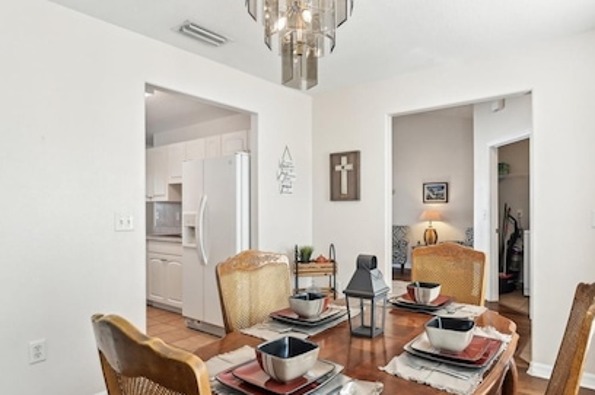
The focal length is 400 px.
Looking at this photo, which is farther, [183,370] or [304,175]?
[304,175]

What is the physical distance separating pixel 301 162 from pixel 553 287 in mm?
2484

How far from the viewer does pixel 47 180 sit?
8.02ft

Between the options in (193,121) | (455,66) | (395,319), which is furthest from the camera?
(193,121)

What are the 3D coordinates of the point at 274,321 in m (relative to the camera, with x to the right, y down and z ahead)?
(-0.09, 0.52, 1.68)

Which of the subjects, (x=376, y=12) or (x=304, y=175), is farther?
(x=304, y=175)

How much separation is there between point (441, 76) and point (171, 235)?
3.74m

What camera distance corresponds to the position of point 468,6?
2309mm

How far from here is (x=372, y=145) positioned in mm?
3690

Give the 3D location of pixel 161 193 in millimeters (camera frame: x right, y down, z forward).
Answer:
(-1747, -52, 5485)

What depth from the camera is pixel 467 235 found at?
6144 mm

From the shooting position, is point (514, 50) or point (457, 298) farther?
point (514, 50)

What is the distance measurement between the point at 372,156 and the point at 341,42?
1155 millimetres

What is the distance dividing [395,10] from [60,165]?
2.18 m

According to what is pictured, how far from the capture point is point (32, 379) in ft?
7.75

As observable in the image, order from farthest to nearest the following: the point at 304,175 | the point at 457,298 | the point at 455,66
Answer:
the point at 304,175 > the point at 455,66 > the point at 457,298

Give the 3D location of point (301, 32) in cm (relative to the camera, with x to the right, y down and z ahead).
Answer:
(3, -70, 172)

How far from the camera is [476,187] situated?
4962 millimetres

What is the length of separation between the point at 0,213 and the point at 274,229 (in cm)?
205

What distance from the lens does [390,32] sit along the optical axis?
269cm

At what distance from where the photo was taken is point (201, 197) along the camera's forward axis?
13.3 ft

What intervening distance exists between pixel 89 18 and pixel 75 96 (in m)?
0.51

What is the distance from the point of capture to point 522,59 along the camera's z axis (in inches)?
110
